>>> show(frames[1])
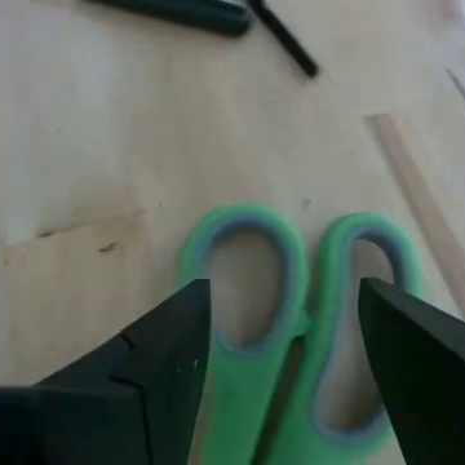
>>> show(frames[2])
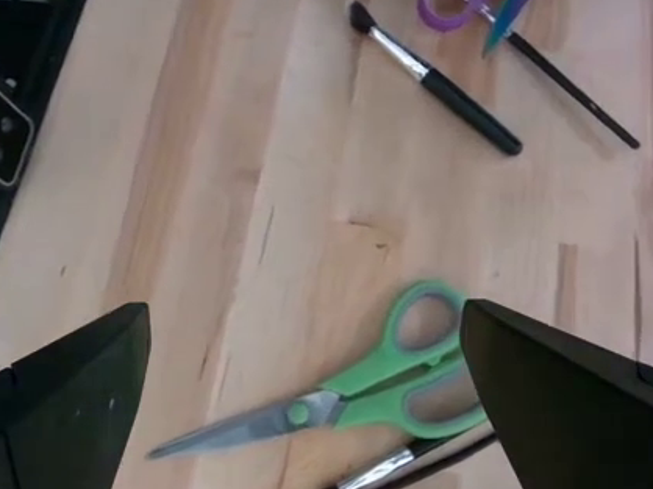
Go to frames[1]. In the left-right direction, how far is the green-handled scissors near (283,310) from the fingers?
With respect to the gripper tips, the lateral displacement of the green-handled scissors near (283,310) is 0.2 cm left.
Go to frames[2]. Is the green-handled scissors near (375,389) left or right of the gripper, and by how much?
In the left-right direction, the green-handled scissors near (375,389) is displaced from the claw by 4.2 cm right.
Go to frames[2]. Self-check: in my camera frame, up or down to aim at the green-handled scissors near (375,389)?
To point straight at the green-handled scissors near (375,389), the robot's hand shifts in its camera picture down.
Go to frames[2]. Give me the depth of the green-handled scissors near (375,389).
Measured from the camera, the green-handled scissors near (375,389) is 25.9 cm away.
